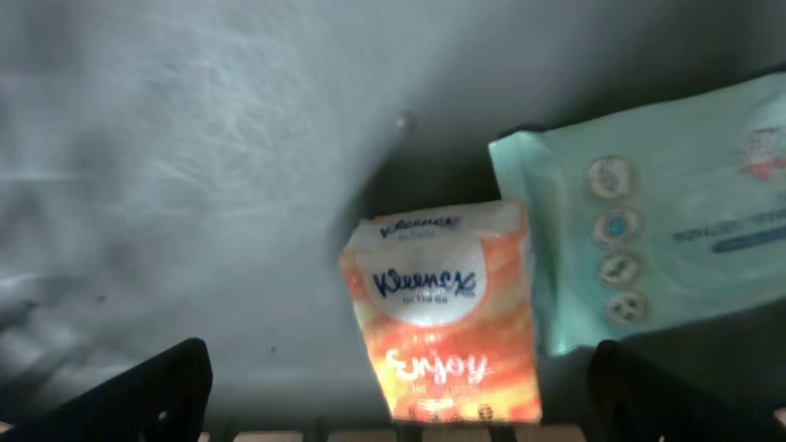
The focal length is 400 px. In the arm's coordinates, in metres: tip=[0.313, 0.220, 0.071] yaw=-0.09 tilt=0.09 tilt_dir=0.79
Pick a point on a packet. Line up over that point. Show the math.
Packet: pixel (435, 262)
Where the gripper would land: (388, 305)
Gap right in the image ≈ 0.014 m
Gap up in the image ≈ 0.014 m
Image right, in the arm's axes = (cos(yaw), sin(yaw)) = (cos(-0.09), sin(-0.09)) = (0.996, -0.090)
Image up, in the arm's axes = (-sin(yaw), cos(yaw)) = (0.090, 0.996)
Move = gap right × image right + gap up × image up = 0.014 × (0.996, -0.090) + 0.014 × (0.090, 0.996) = (0.015, 0.013) m
Target = tip + move = (0.313, 0.220) + (0.015, 0.013) = (0.328, 0.233) m
Distance to move = √(0.015² + 0.013²) = 0.01985 m
Already lined up (within 0.02 m)? 0.01985 < 0.02, so yes
